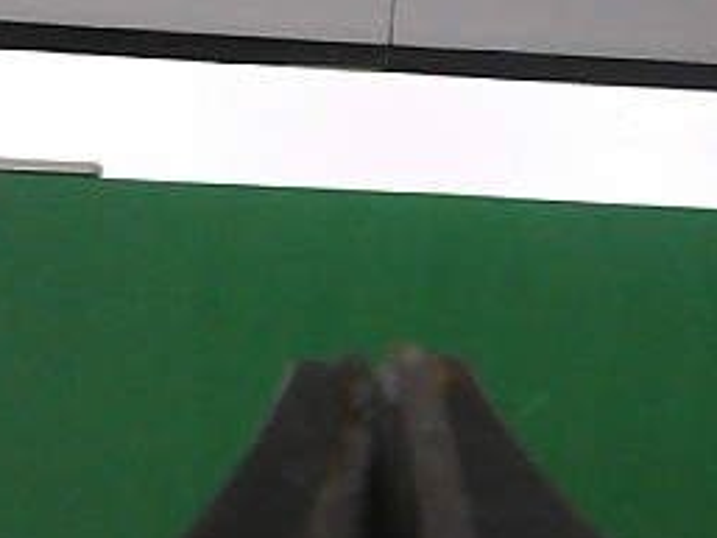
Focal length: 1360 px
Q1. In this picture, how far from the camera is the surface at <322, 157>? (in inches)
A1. Somewhere near 22.3 in.

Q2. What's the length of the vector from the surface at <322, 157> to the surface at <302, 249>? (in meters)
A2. Roughly 0.148 m in a straight line.

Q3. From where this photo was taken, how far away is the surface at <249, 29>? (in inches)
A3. Looks like 24.1 in.

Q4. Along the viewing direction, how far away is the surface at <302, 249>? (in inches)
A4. 16.7 in from the camera.

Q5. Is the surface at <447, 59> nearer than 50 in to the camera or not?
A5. yes

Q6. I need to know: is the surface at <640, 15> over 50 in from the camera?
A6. no

